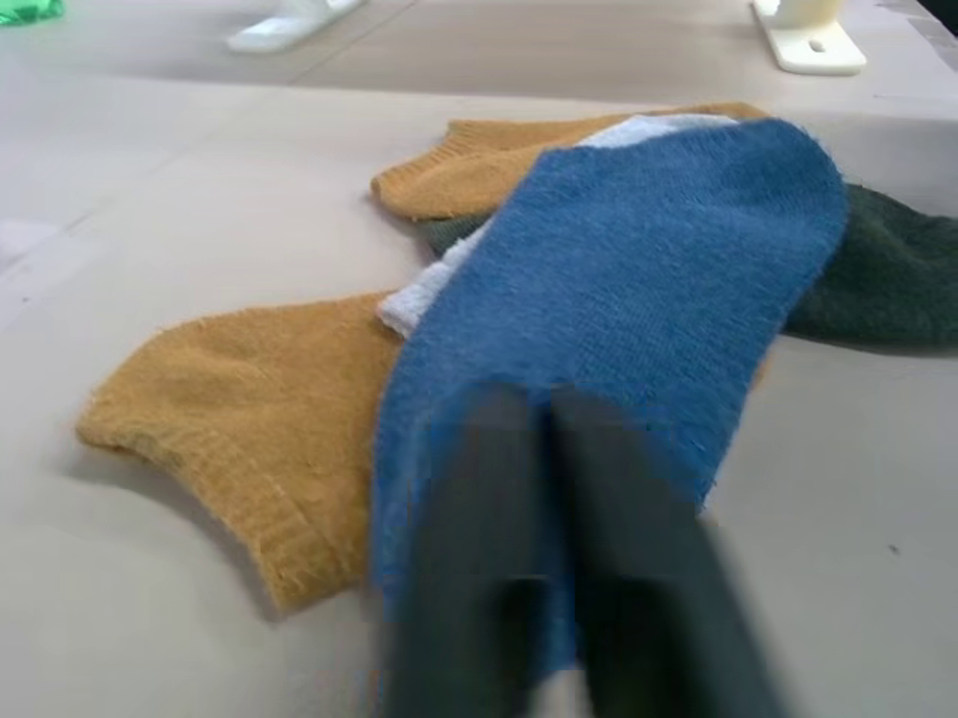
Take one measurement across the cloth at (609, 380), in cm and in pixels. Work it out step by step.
True size ≈ 7.3 cm
Edge pixels: (442, 293), (727, 442)
Apparent size = √((727 - 442)² + (442 - 293)²) = 322 px
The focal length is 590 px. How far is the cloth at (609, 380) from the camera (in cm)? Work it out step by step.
Distance from the camera = focal length × true size / apparent size = 590 × 7.3 / 322 = 13.4 cm
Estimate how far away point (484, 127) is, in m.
0.263
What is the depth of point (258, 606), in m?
0.114
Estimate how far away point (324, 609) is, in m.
0.113
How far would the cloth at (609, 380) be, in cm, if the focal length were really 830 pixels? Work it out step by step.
Distance from the camera = focal length × true size / apparent size = 830 × 7.3 / 322 = 18.8 cm
